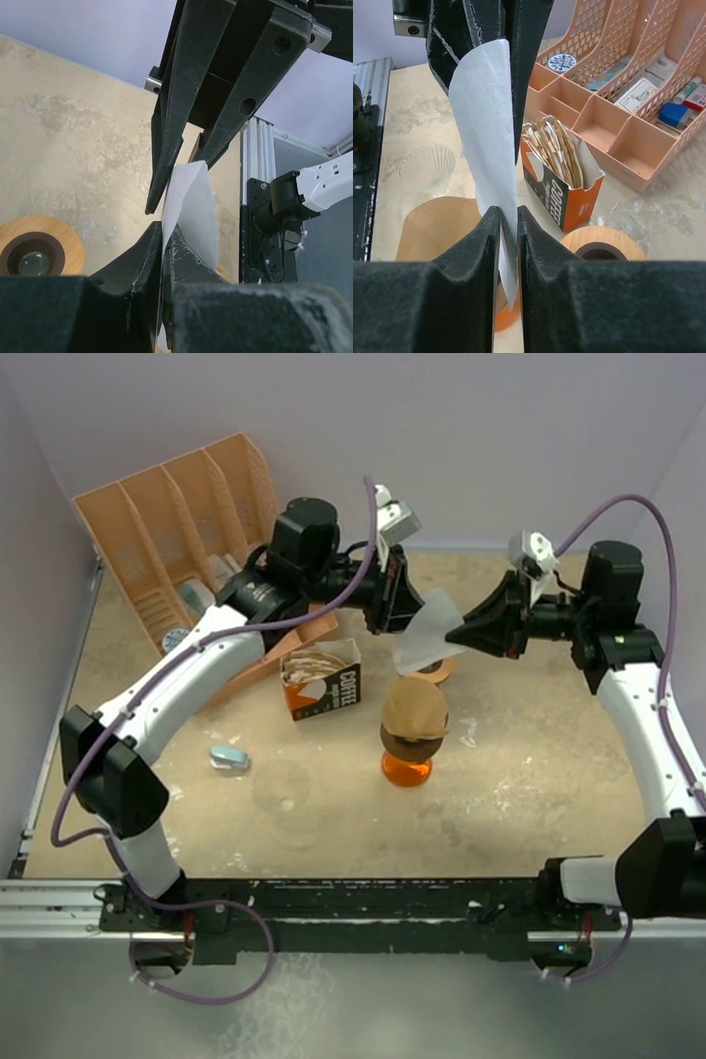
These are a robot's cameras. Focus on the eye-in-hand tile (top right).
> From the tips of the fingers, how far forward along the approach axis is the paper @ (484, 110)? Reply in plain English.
The paper @ (484, 110) lies ahead of the gripper tips, along the gripper axis, by 0.9 inches.
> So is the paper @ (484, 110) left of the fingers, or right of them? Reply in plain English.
Relative to my fingers, the paper @ (484, 110) is on my left.
